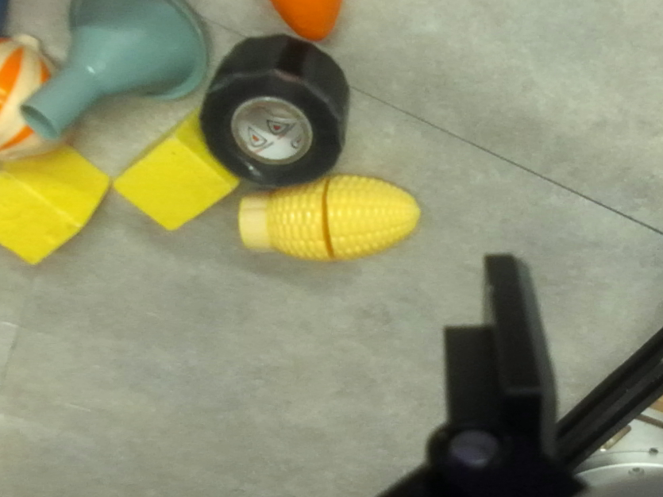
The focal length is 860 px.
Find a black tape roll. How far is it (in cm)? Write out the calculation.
Position in the image: (278, 95)
Edges: (256, 182), (297, 39)
Span in the image = √((297 − 256)² + (182 − 39)²) = 149 px
Actual span ≈ 6.1 cm
Depth = focal length × actual span / span in the image = 860 × 6.1 / 149 = 35.2 cm
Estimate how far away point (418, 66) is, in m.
0.35
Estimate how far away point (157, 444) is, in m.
0.55
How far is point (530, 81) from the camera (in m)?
0.35
